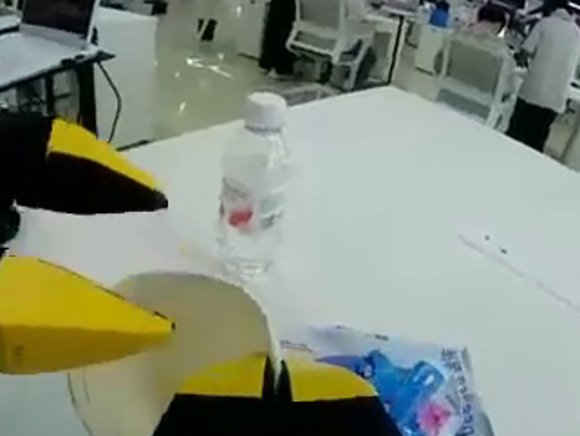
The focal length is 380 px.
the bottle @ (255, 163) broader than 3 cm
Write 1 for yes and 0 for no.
1
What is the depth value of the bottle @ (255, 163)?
31.1 cm.
